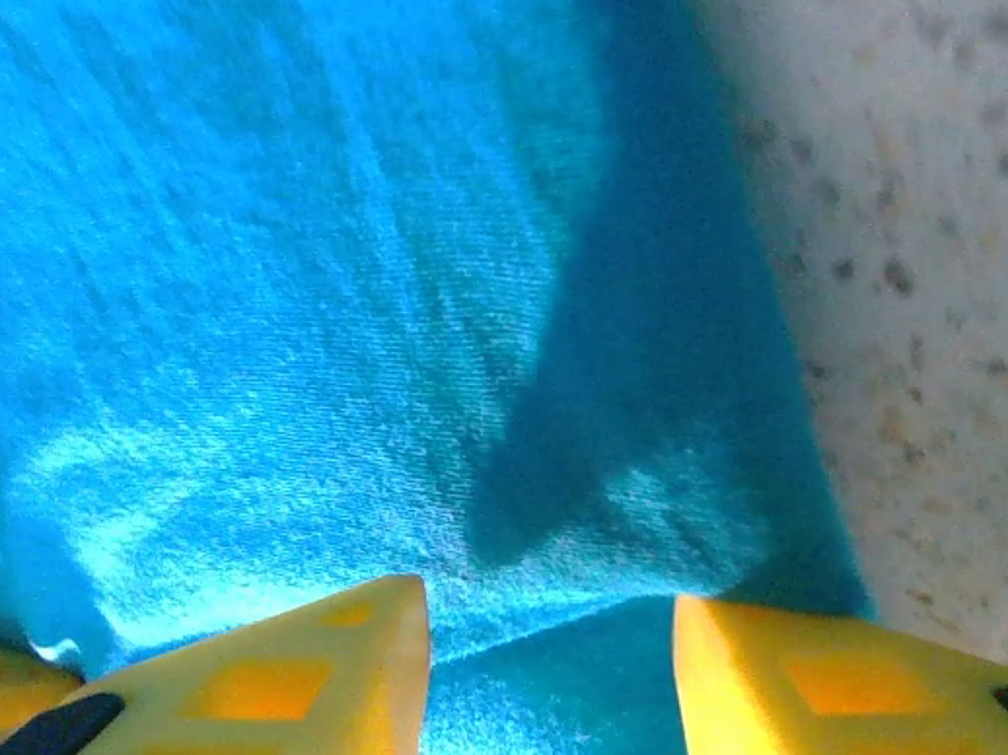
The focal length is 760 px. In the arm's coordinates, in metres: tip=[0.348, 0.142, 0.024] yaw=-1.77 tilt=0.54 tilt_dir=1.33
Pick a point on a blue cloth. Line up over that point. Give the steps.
Blue cloth: pixel (339, 265)
Where the gripper would land: (569, 590)
Offset right in the picture ≈ -0.034 m
Offset up in the picture ≈ 0.038 m
Picture right, in the arm's axes = (cos(yaw), sin(yaw)) = (cos(-1.77), sin(-1.77)) = (-0.198, -0.980)
Picture up, in the arm's axes = (-sin(yaw), cos(yaw)) = (0.980, -0.198)
Move = offset right · picture right + offset up · picture up = -0.034 · (-0.198, -0.980) + 0.038 · (0.980, -0.198) = (0.044, 0.026) m
Target = tip + move = (0.348, 0.142) + (0.044, 0.026) = (0.392, 0.168) m
Length of the move = √(0.044² + 0.026²) = 0.051 m
Already lined up (within 0.02 m)? 0.051 ≥ 0.02, so no
